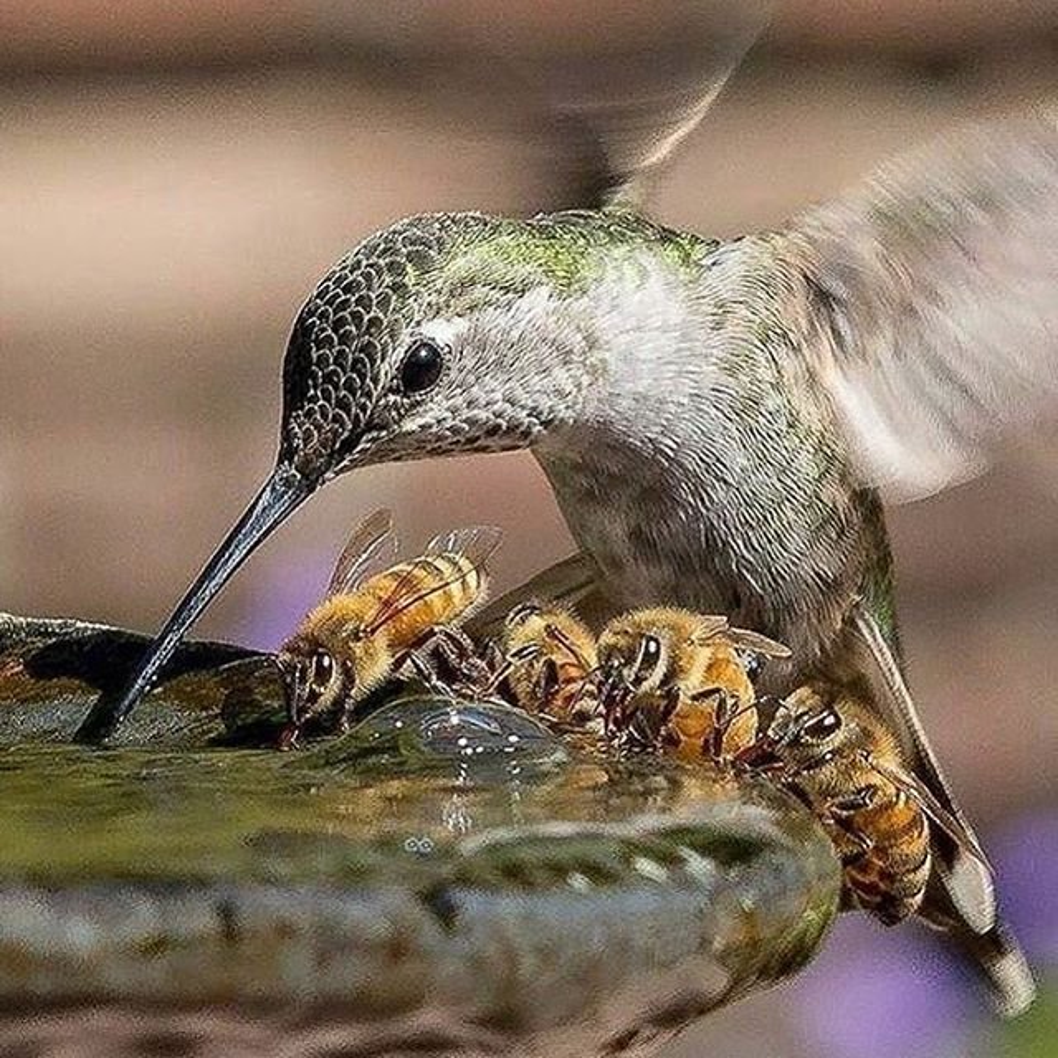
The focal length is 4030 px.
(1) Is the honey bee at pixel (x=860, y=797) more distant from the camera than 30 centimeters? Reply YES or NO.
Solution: NO
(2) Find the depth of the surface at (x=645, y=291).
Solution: 24.4 centimeters
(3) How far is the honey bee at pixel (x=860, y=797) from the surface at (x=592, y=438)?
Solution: 3.6 centimeters
